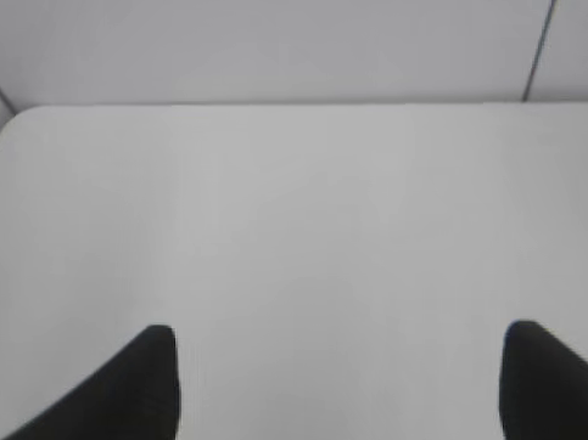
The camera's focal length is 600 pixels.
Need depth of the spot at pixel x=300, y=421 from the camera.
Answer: Around 35.1 cm.
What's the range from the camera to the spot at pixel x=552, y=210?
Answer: Close to 39.4 cm.
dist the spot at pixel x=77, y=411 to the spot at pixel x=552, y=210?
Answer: approx 37.1 cm
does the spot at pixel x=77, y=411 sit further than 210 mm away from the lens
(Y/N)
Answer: N
